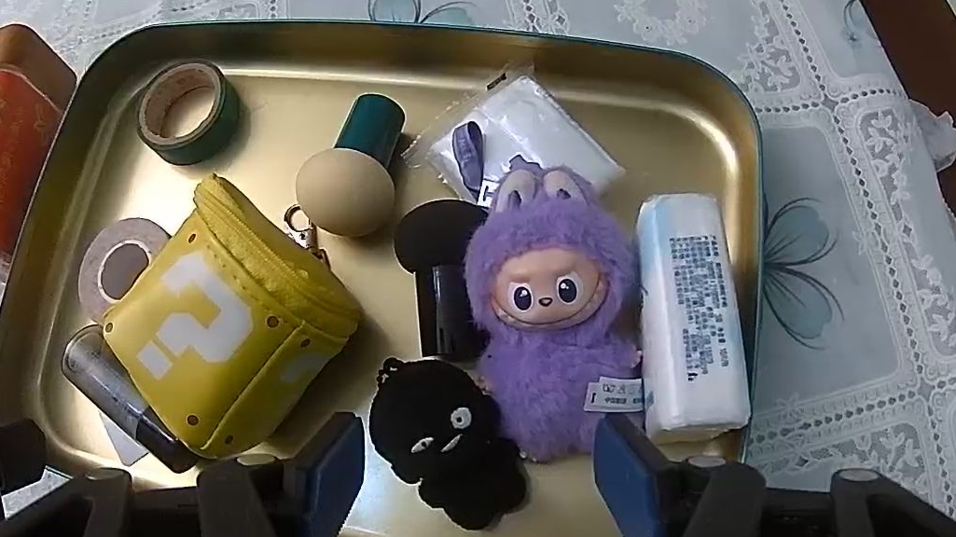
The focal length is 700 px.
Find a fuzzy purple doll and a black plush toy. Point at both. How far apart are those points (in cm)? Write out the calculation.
Fuzzy purple doll: pixel (552, 270), depth ≈ 21.5 cm
Black plush toy: pixel (433, 422), depth ≈ 21.8 cm
Gap in the image plane ≈ 6.1 cm
Depth gap = 21.8 - 21.5 = 0.3 cm
Total distance = √(gap in the image plane² + depth gap²) = √(6.1² + 0.3²) = 6.1 cm
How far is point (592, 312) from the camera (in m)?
0.22
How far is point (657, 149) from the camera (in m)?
0.28
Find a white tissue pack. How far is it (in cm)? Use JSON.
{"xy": [697, 392], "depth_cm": 19.5}
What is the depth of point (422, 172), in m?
0.28
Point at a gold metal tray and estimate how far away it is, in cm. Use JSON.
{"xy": [671, 119], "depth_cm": 27.9}
